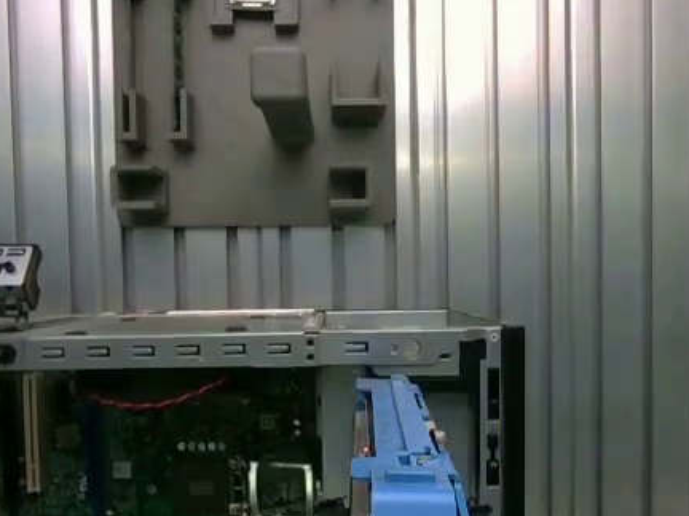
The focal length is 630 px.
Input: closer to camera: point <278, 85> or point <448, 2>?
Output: Point <278, 85>.
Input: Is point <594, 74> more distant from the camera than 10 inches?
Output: Yes.
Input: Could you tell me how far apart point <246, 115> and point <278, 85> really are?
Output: Approximately 6 inches.
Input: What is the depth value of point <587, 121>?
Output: Approximately 19 inches.
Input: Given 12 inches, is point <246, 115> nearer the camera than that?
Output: No.
